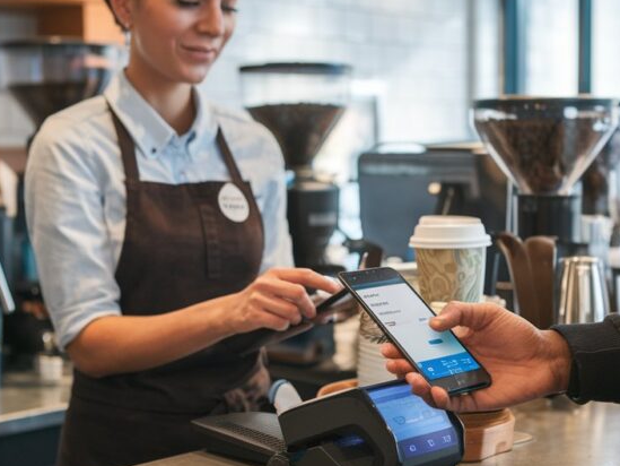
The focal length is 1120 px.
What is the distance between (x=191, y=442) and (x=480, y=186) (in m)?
0.93

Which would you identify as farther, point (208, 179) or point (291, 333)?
point (208, 179)

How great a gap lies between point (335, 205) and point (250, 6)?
190 centimetres

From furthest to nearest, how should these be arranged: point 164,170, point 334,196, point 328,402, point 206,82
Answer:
point 206,82 > point 334,196 > point 164,170 > point 328,402

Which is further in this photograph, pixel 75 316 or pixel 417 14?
pixel 417 14

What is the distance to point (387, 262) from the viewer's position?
2332 millimetres

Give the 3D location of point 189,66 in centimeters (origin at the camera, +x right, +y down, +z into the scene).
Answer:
(-23, -32, 212)

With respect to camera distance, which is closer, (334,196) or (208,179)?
(208,179)

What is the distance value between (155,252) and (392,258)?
0.84m

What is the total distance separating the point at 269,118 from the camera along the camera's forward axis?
3.04 meters

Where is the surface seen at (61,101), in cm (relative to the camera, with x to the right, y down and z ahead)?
(-67, -36, 302)

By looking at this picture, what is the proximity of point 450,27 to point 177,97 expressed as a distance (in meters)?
3.88

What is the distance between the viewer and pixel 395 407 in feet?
4.62

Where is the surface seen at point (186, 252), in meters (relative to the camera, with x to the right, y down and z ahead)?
(-0.23, 0.04, 2.07)

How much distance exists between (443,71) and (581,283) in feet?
12.6

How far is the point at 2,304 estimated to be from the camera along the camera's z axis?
2.71 m

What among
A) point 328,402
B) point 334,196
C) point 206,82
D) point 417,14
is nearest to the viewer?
point 328,402

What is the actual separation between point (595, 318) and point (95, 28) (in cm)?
179

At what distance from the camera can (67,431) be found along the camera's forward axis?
2086mm

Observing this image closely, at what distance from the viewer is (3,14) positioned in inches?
132

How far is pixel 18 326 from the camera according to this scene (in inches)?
117

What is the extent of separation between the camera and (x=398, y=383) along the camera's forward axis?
1451 mm

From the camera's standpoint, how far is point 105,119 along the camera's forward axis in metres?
2.08
